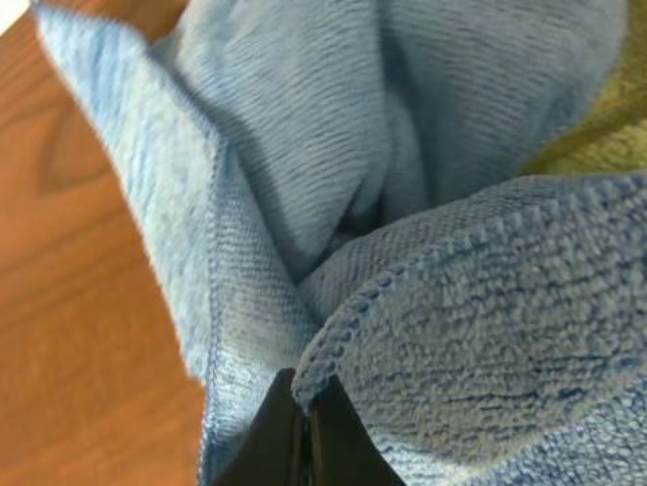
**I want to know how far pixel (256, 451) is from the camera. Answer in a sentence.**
The range from the camera to pixel (256, 451) is 2.5 inches.

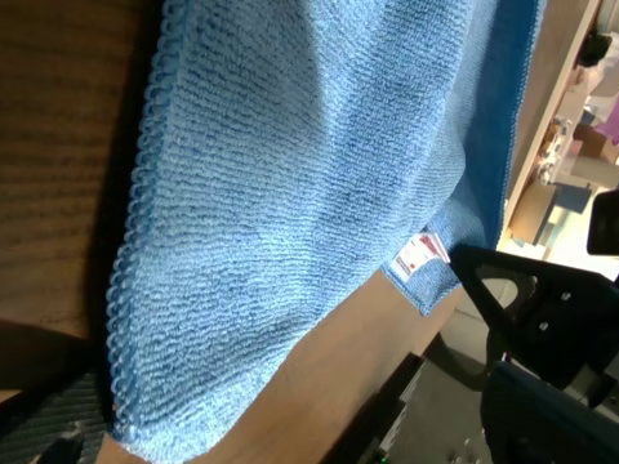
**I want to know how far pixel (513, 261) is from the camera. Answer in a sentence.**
The range from the camera to pixel (513, 261) is 9.8 inches.

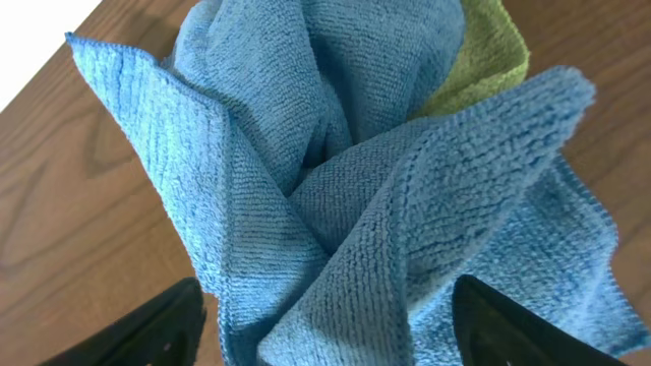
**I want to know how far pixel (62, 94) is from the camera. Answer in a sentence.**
The range from the camera to pixel (62, 94) is 9.4 inches.

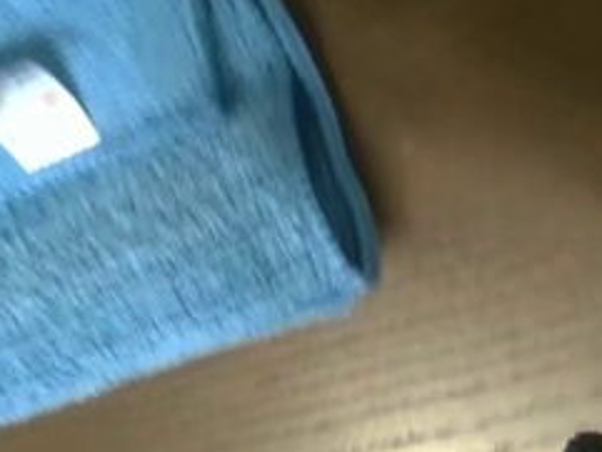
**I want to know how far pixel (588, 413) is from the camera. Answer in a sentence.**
The range from the camera to pixel (588, 413) is 5.4 inches.

